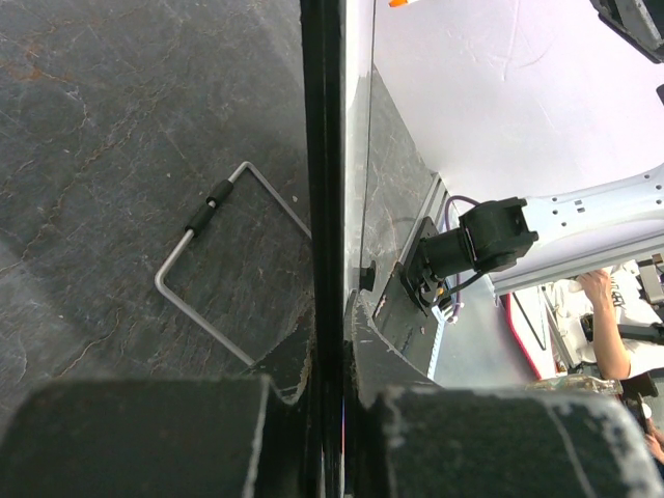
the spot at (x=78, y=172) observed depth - 0.22 m.
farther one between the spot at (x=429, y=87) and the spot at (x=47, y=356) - The spot at (x=429, y=87).
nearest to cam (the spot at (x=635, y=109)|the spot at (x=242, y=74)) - The spot at (x=242, y=74).
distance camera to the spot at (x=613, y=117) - 0.69 m.
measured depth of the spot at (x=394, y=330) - 0.47 m.
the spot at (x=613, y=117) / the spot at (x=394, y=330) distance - 0.57 m.
